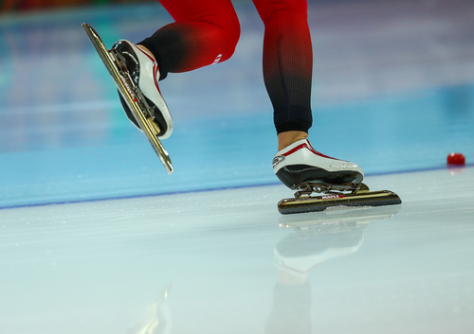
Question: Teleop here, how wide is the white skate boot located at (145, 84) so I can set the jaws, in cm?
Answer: 10.1 cm.

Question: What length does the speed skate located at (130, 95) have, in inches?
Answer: 15.8 in.

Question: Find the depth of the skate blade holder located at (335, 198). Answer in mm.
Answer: 1821 mm.

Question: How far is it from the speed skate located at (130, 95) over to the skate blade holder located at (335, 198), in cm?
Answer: 54.9 cm.

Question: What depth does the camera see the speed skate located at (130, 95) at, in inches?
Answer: 67.9 in.

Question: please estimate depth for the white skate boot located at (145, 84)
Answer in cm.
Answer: 174.5 cm.

